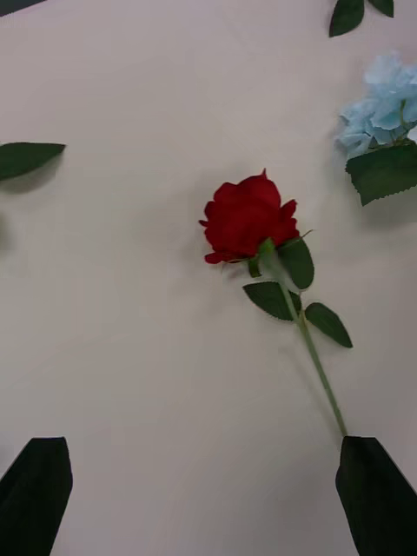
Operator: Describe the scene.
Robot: A red rose with a green stem and leaves lies on a pale surface, with part of a light blue flower at the right edge. More green leaves poke in at the left and top edges. Two dark gripper fingers show at the bottom corners, the right one by the end of the rose's stem.
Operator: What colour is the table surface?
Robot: The surface is a pale, slightly pinkish off-white.
Operator: Which object has the greater depth, the blue flower at (382,103) or the red flower at (249,217)? Tell me briefly.
Robot: The blue flower sits farther back.
